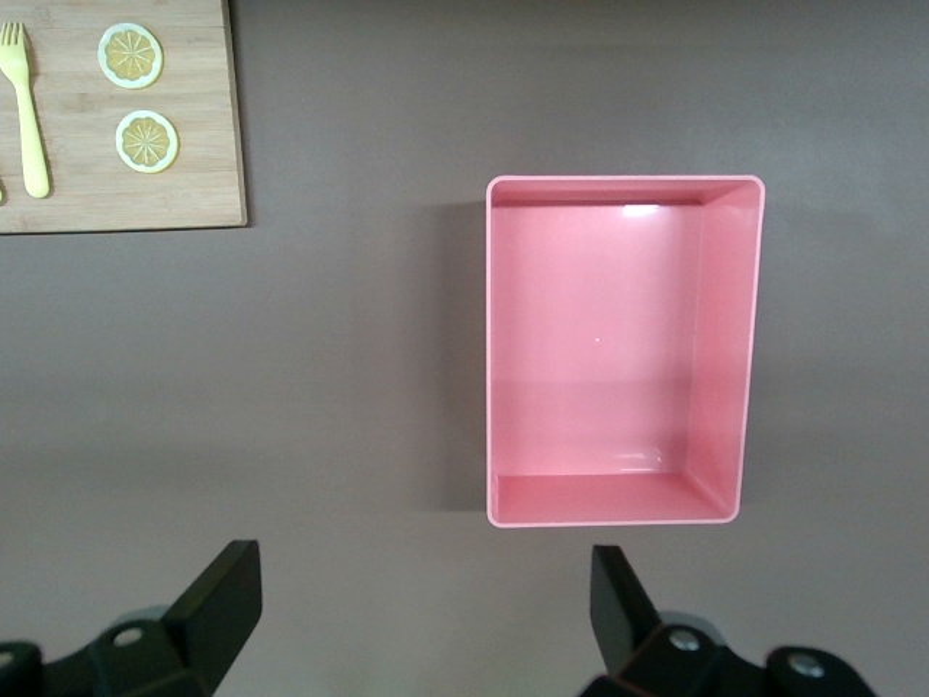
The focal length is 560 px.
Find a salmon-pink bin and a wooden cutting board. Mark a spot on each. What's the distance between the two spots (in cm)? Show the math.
Salmon-pink bin: pixel (624, 276), depth ≈ 59.2 cm
Wooden cutting board: pixel (97, 195), depth ≈ 56.2 cm
Gap across the image ≈ 54.5 cm
Depth gap = 59.2 - 56.2 = 3.0 cm
Distance = sqrt(gap across the image^2 + depth gap^2) = sqrt(54.5^2 + 3.0^2) = 54.6 cm
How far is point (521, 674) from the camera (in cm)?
67.5
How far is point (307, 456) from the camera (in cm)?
62.3
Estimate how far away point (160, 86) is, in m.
0.545
